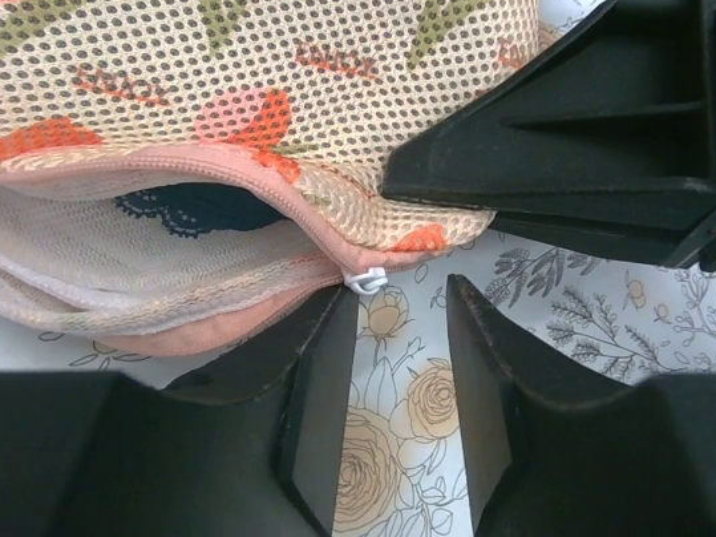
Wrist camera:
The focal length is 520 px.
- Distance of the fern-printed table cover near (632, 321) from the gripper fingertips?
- The fern-printed table cover near (632, 321) is located 6.0in from the end effector's fingertips.
